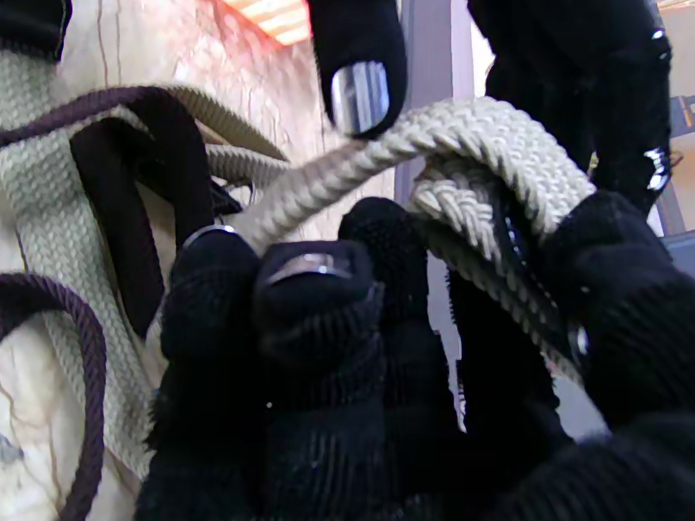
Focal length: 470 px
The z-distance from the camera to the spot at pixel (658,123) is 12.1 cm.
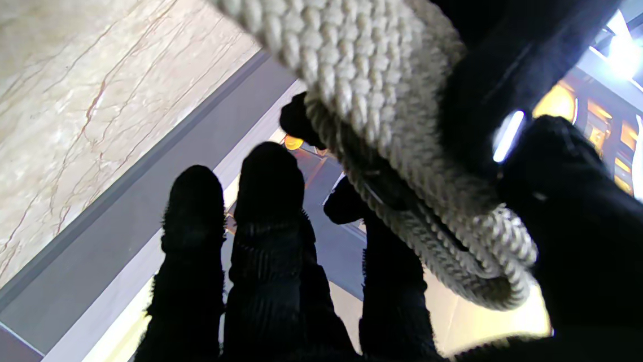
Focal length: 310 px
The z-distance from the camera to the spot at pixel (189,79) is 38.8 cm.
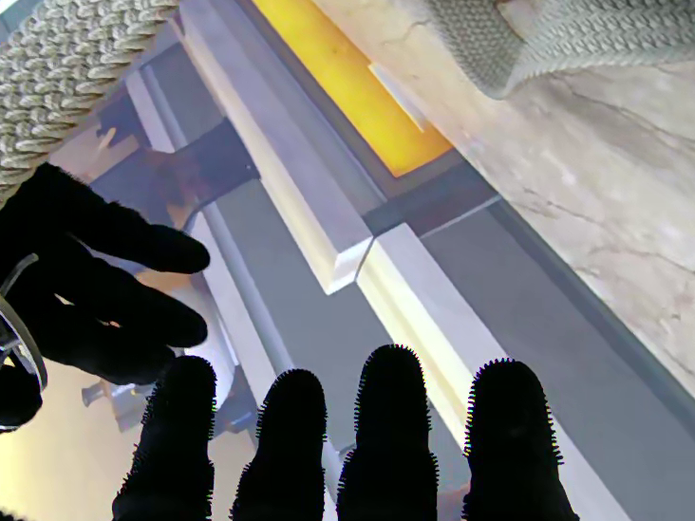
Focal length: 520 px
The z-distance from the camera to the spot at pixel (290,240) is 53.1 cm.
